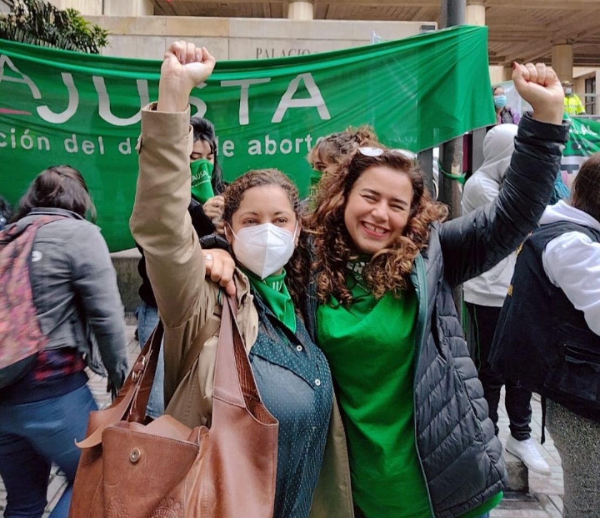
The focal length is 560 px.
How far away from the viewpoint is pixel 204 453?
121cm

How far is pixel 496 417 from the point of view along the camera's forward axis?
12.2 ft

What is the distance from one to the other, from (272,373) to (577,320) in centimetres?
124

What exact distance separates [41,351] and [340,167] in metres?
1.40

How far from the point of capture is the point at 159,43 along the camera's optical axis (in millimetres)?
8352

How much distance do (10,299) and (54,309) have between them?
17cm

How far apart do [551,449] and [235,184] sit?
3.46 meters

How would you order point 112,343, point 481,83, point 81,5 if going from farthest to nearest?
point 81,5 > point 481,83 > point 112,343

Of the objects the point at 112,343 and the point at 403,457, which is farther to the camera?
the point at 112,343

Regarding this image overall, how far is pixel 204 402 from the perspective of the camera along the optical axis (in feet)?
4.45

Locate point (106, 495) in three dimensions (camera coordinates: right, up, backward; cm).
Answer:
(-41, -50, -119)

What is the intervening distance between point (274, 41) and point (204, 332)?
24.1ft

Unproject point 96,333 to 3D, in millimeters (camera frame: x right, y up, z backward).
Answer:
(-888, -326, -2438)

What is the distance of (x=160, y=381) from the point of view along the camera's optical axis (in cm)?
229

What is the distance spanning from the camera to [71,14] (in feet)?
20.1

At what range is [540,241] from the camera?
7.12 ft

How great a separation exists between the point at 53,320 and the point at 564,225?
2.04m

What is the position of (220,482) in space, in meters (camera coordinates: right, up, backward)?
(-0.17, -0.48, -1.21)

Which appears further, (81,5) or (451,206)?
(81,5)

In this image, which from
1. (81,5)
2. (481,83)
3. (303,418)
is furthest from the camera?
(81,5)

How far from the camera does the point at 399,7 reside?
17.6 meters

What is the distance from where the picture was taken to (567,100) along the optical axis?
1157 centimetres
